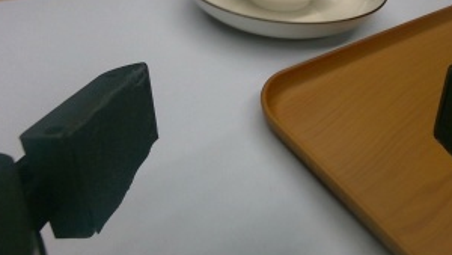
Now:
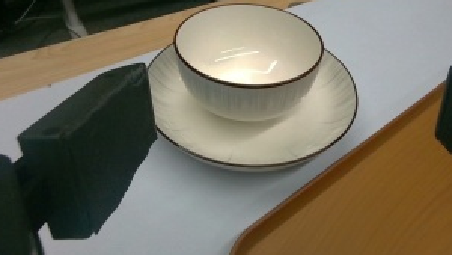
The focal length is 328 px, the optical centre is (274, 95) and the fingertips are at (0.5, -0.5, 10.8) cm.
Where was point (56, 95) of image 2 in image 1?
out of view
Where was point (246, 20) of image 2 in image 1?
out of view
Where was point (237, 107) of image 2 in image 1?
out of view
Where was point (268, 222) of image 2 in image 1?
[301, 71]
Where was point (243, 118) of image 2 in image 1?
out of view
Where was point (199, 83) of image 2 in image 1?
out of view
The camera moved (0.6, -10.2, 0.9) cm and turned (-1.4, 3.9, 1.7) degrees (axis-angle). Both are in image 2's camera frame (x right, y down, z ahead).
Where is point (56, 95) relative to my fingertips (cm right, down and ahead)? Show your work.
In image 1: out of view, so can't triangulate
Depth: about 28.8 cm
Right of the camera: about -19.3 cm
Down from the camera: about 0.0 cm
From the fingertips = (right, down, depth) - fingertips = (-19.3, 0.0, 28.8) - (0.5, -0.5, 10.8) = (-19.8, 0.5, 18.0) cm
If I closed now, would that point be between the fingertips? no
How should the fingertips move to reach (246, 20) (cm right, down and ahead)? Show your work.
In image 1: out of view, so can't triangulate
Depth: about 29.6 cm
Right of the camera = (x - centre x) * depth / focal length = (246 - 274) * 29.6 / 328 = -2.5 cm
Down from the camera = (y - centre y) * depth / focal length = (20 - 95) * 29.6 / 328 = -6.8 cm
From the fingertips = (right, down, depth) - fingertips = (-2.5, -6.8, 29.6) - (0.5, -0.5, 10.8) = (-3.0, -6.3, 18.8) cm
If I closed now, would that point be between the fingertips? no
